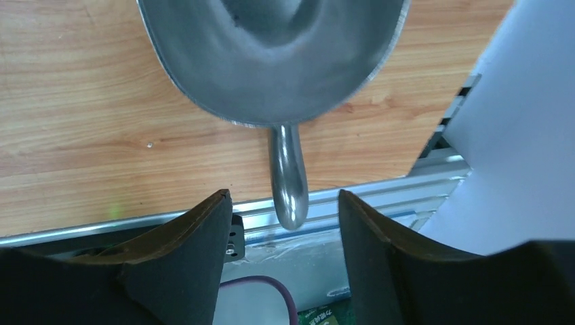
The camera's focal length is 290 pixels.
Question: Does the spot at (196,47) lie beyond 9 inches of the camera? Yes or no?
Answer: no

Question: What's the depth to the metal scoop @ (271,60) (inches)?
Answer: 5 inches

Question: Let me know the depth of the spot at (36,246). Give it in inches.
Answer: 8 inches

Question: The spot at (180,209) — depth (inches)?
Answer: 8 inches

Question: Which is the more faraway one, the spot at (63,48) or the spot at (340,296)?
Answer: the spot at (340,296)

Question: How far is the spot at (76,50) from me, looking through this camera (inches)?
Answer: 5 inches

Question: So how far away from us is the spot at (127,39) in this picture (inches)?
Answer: 5 inches

